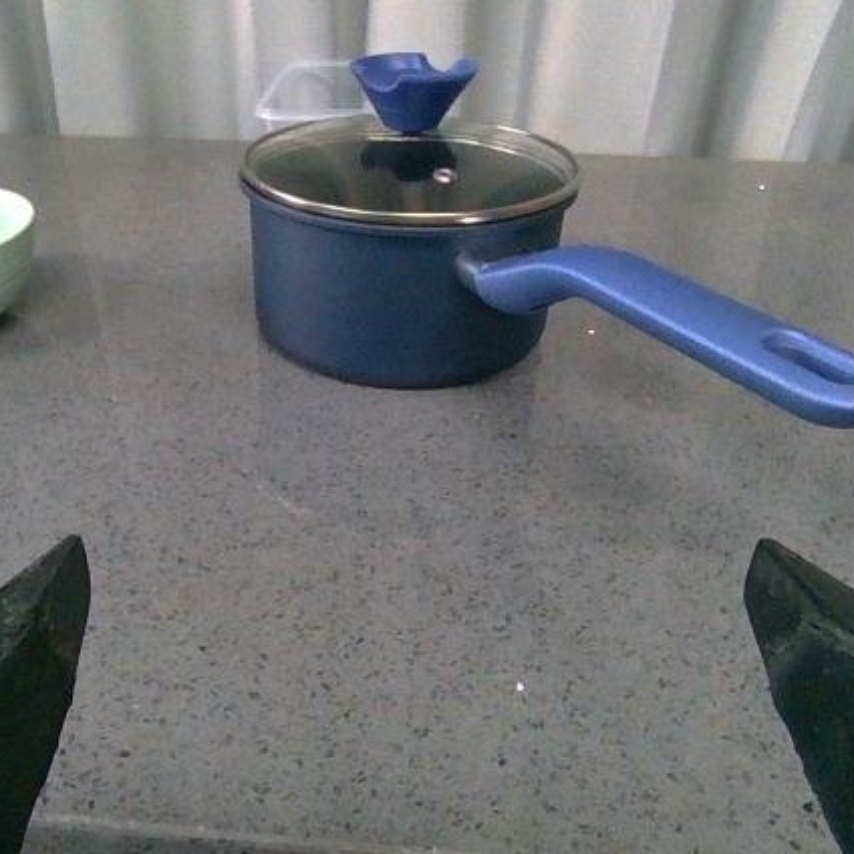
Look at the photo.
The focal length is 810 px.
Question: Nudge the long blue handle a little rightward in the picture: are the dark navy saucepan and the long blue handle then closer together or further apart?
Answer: further apart

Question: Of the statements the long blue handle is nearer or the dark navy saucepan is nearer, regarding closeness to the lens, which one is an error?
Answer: the dark navy saucepan is nearer

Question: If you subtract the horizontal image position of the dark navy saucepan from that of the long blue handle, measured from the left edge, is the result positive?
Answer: yes

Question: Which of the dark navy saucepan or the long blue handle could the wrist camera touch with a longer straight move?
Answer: the dark navy saucepan

